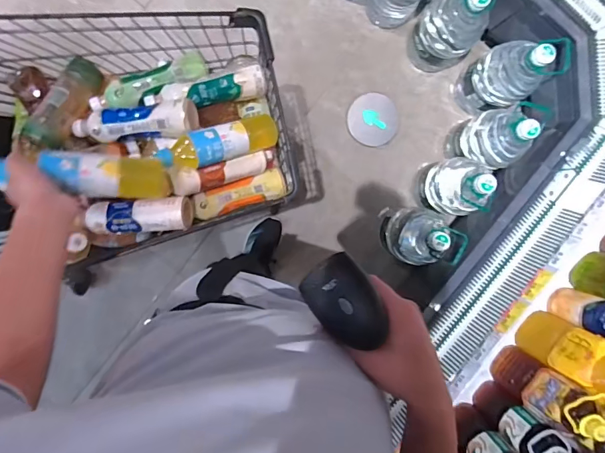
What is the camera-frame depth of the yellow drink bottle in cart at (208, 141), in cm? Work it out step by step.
Edges: (154, 158), (275, 124)
Real size across the line of sight: about 22.9 cm
Apparent size = sqrt((275 - 154)^2 + (158 - 124)^2) = 126 px
Focal length: about 410 px
Distance = focal length * real size / apparent size = 410 * 22.9 / 126 = 74.5 cm
